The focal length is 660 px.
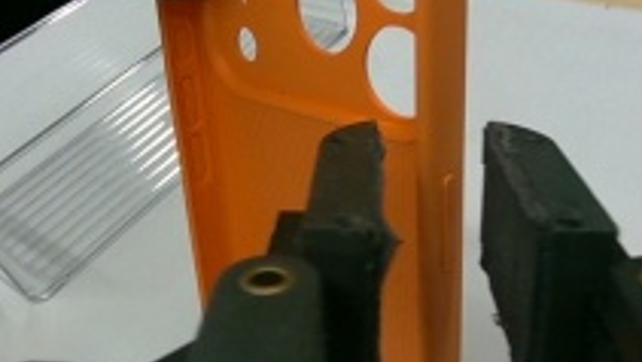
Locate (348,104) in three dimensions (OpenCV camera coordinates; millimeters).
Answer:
(6, -15, 129)

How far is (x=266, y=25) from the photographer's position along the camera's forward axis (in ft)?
0.45

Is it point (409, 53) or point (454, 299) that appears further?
point (409, 53)

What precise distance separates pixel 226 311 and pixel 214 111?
0.311 ft

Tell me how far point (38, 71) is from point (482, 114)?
322 mm

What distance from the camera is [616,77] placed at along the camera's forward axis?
0.34 metres

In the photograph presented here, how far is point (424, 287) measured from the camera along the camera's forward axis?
0.381 feet

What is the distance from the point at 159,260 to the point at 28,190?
0.11 meters

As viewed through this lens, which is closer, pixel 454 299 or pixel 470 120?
pixel 454 299

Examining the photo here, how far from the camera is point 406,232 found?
123 mm

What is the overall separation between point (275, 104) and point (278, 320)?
0.271 feet

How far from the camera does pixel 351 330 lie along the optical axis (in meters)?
0.07

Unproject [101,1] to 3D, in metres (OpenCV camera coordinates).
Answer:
(-0.178, -0.148, 0.548)

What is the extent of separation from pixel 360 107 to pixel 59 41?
447mm

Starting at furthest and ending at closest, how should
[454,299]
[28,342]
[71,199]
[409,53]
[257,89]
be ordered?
1. [409,53]
2. [71,199]
3. [28,342]
4. [257,89]
5. [454,299]

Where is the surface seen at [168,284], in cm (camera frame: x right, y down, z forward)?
(-6.9, 4.7, 31.4)

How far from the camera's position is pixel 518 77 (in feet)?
1.19

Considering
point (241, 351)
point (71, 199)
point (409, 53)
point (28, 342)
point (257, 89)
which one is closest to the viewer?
point (241, 351)

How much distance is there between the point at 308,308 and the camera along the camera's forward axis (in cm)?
6.5

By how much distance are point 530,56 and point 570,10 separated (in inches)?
2.11

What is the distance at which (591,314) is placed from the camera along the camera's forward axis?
7.1cm

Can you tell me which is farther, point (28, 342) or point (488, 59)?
point (488, 59)

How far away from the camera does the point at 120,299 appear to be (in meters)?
0.32
